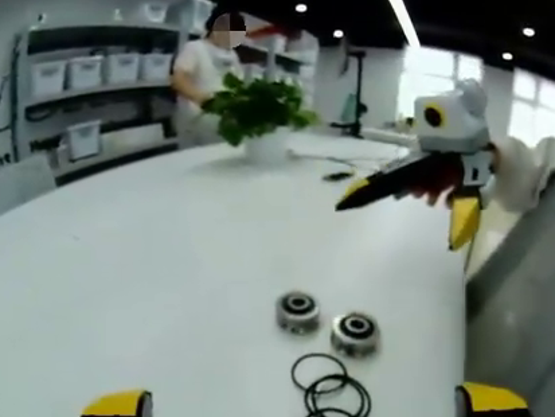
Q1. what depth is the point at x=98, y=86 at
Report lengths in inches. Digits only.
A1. 66.3

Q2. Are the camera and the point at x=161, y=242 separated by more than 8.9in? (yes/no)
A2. yes

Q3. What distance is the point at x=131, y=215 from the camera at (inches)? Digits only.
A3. 20.2

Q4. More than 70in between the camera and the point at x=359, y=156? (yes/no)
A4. no

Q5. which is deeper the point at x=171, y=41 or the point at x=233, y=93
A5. point at x=171, y=41

